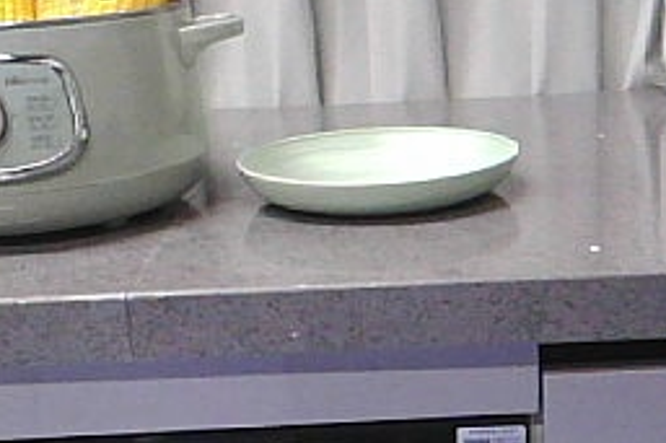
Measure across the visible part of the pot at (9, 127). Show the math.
True size ≈ 12.4 cm
Endpoints: (5, 24), (15, 234)
Size in pixels = √((15 - 5)² + (234 - 24)²) = 210 px
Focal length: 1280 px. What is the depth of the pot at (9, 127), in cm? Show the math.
Depth = focal length × true size / size in pixels = 1280 × 12.4 / 210 = 75.6 cm
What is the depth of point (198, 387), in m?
0.73
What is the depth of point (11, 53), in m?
0.75
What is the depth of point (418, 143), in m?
1.00
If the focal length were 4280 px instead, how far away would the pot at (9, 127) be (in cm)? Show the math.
Depth = focal length × true size / size in pixels = 4280 × 12.4 / 210 = 252.7 cm
